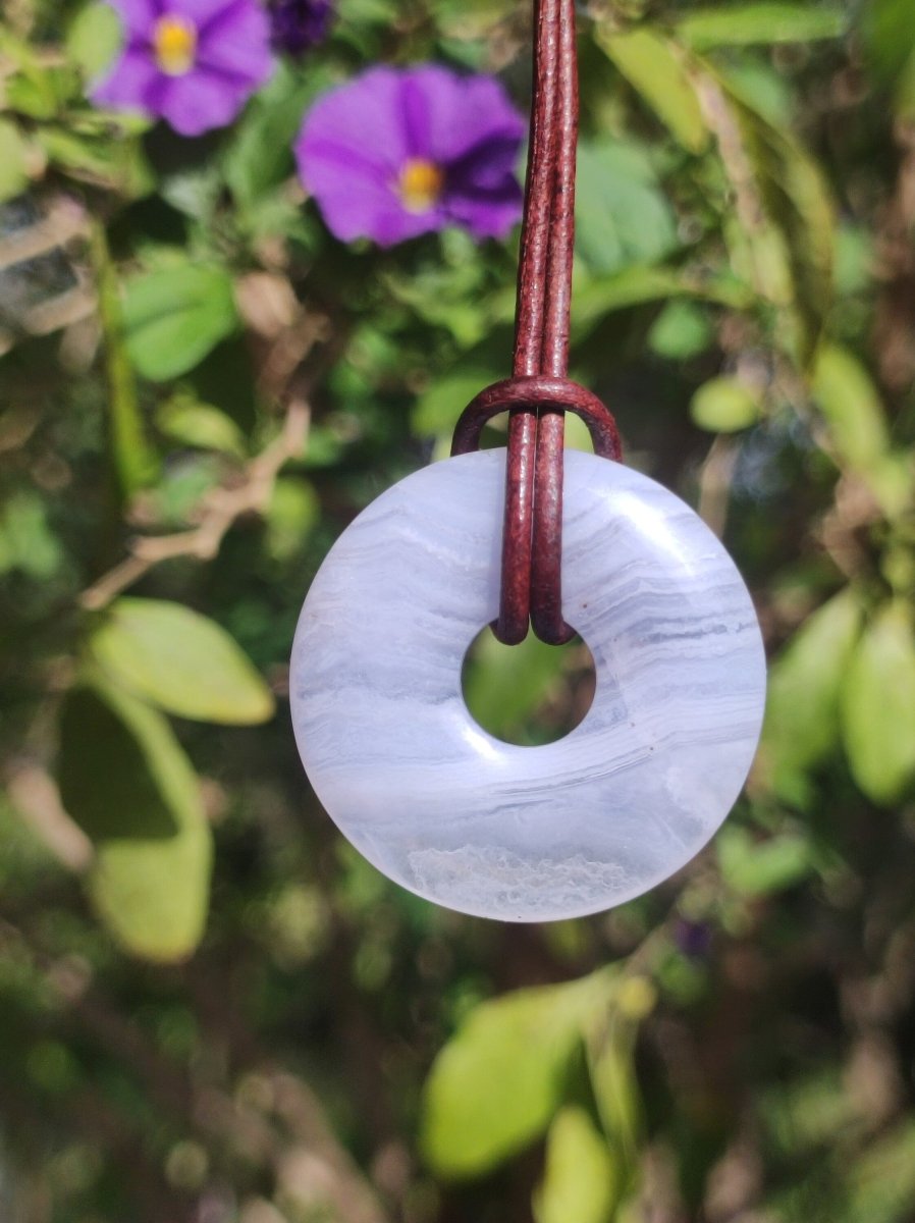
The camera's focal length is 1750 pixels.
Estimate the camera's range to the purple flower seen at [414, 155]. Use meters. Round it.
Roughly 0.21 meters
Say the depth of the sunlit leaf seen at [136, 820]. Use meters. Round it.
Roughly 0.20 meters
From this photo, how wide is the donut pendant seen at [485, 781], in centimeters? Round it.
Roughly 4 centimeters
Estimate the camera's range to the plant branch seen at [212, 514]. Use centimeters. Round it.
Roughly 23 centimeters
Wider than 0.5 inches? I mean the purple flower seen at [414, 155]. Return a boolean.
True
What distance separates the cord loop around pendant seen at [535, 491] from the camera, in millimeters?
Roughly 146 millimeters
